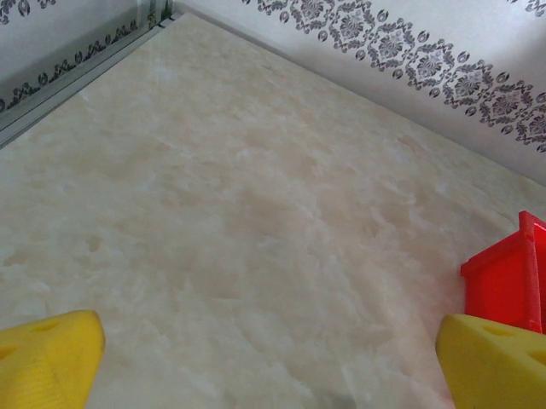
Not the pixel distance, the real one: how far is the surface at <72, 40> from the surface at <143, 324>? I get 34.7cm.
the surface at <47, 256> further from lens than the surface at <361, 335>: no
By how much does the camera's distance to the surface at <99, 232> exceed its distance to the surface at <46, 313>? Looks like 4.2cm.
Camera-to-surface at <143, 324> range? It's 22.8cm away.
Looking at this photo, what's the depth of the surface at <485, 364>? 7.5cm.
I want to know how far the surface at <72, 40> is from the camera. The camera is 38.6cm from the surface at <72, 40>.
